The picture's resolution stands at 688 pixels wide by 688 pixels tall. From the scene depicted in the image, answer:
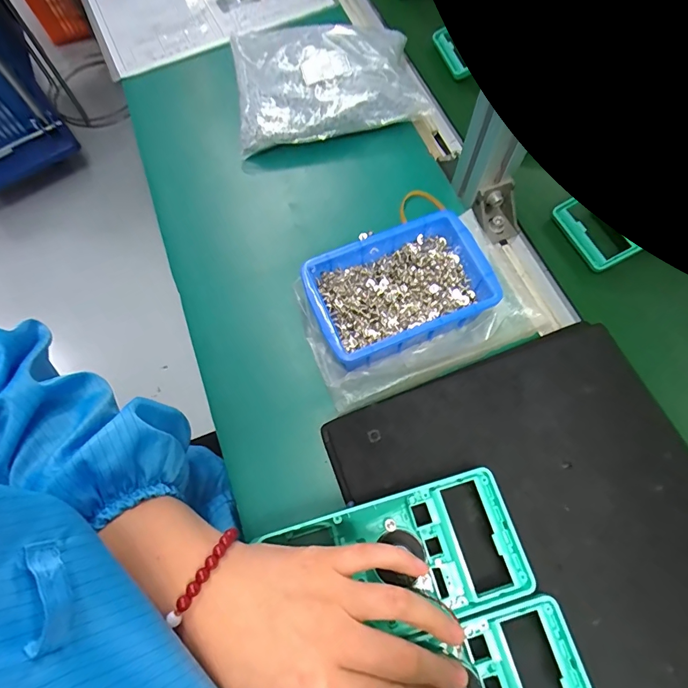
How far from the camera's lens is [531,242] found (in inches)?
16.37

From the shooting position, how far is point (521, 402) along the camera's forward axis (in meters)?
0.324

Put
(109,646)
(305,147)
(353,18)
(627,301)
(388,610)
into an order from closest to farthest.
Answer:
(109,646), (388,610), (627,301), (305,147), (353,18)

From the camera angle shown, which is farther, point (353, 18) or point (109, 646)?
point (353, 18)

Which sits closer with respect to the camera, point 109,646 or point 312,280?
point 109,646

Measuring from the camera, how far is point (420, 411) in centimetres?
32.5

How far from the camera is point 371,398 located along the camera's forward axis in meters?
0.347

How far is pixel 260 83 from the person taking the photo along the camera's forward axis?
0.455m

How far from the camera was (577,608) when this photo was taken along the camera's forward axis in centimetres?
26.9

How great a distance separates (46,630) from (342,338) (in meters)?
0.244

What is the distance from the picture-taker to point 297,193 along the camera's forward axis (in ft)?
1.412

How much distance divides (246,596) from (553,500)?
219 mm

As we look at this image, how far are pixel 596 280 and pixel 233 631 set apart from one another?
41.7 centimetres

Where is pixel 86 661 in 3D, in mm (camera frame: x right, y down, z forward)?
(-106, 132, 170)

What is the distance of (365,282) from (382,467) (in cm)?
15.8

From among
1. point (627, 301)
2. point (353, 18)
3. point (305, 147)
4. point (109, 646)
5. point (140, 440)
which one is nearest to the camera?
point (109, 646)

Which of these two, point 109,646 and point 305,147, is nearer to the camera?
point 109,646

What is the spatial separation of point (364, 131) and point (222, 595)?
448 millimetres

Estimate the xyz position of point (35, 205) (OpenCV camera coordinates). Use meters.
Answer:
(-1.018, -0.458, 1.354)

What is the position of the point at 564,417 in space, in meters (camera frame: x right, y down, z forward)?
(0.172, 0.057, 0.318)

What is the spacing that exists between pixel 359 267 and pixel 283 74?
25.3 centimetres

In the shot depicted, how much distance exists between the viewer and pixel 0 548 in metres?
0.163

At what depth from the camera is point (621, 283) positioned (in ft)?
1.298
